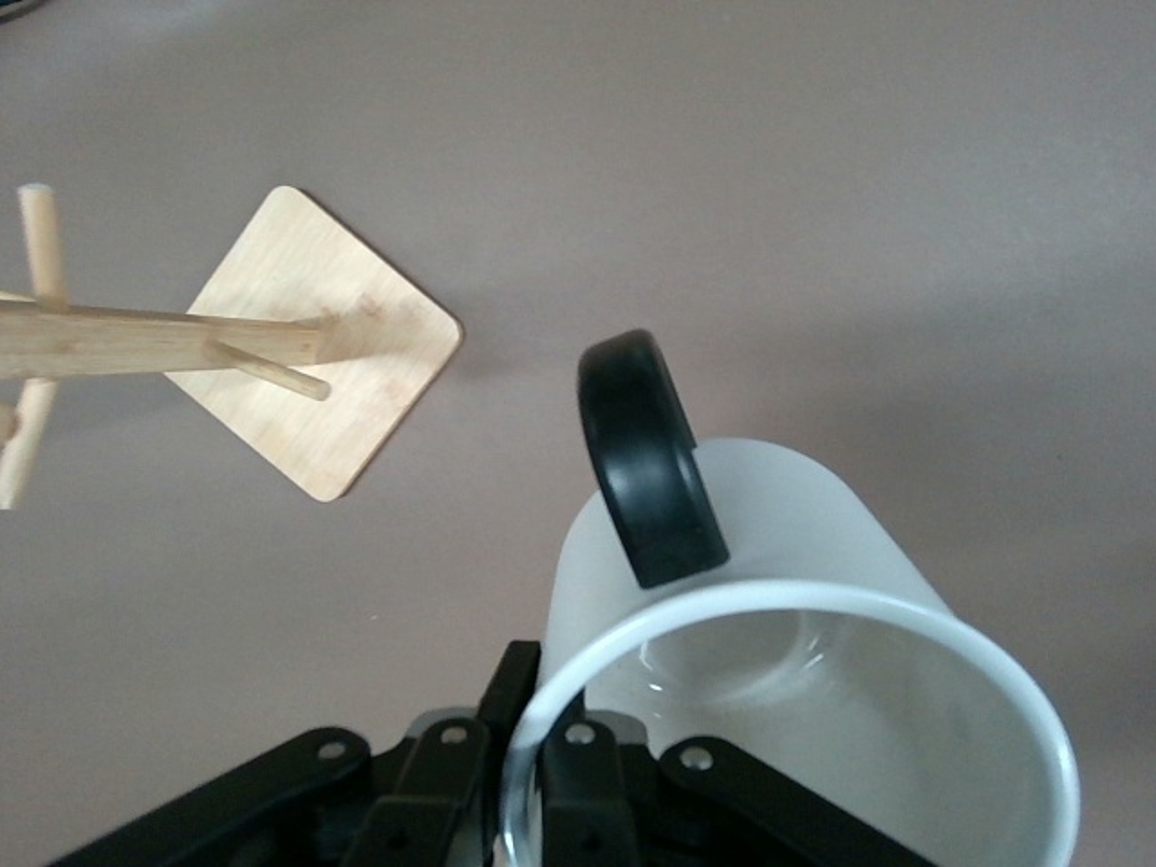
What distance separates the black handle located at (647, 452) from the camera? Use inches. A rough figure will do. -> approximately 4 inches
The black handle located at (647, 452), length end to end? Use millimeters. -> approximately 44 millimeters
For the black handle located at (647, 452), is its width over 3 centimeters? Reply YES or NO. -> NO
